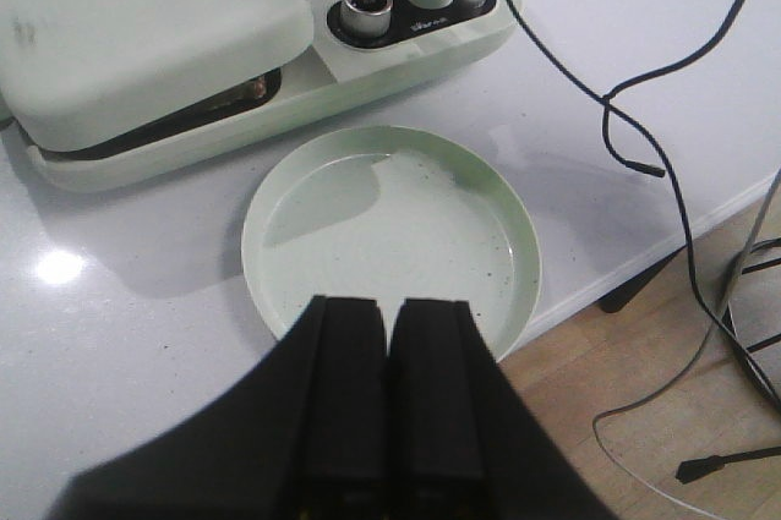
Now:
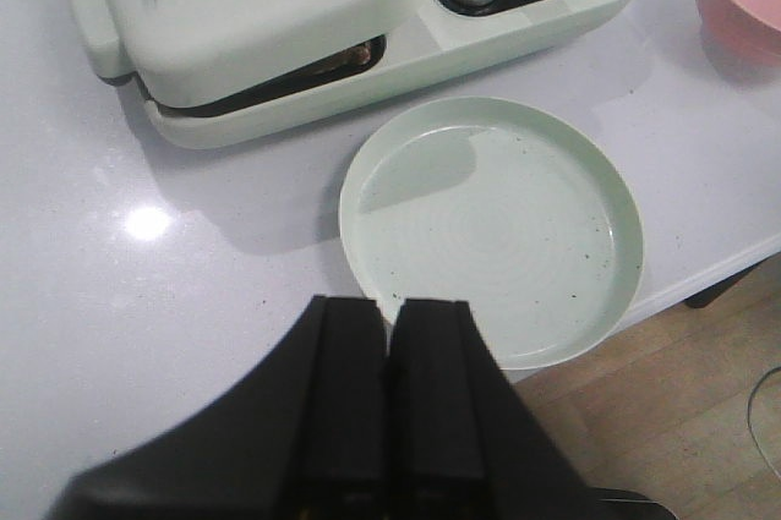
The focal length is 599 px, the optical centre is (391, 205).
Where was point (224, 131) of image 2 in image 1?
[114, 173]
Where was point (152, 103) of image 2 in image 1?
[34, 148]
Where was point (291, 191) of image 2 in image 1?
[192, 229]
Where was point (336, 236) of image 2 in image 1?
[239, 273]
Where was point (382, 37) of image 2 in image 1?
[277, 71]
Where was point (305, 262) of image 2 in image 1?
[209, 302]
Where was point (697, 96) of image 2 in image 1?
[583, 116]
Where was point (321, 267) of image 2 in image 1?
[225, 306]
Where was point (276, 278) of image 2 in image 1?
[178, 321]
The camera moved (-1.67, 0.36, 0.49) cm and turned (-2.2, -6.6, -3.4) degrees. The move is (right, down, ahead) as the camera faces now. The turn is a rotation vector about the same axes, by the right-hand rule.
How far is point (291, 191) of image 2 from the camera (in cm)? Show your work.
Same point in image 1: (192, 229)
Lens distortion: small
With the camera's turn undone = (192, 229) rotated by (2.2, 6.6, 3.4) degrees = (266, 196)
Shift in x = 266 - 291 = -25 px
Pixels from centre = 266 - 391 = -125 px
Depth = (focal length * move right - pixels from centre * move ahead) / shift = (599 * (-1.67) - (-125) * 0.49) / (-25) = (-1000.33 - (-61.25)) / (-25) = -939.08 / (-25) = 37.6 cm
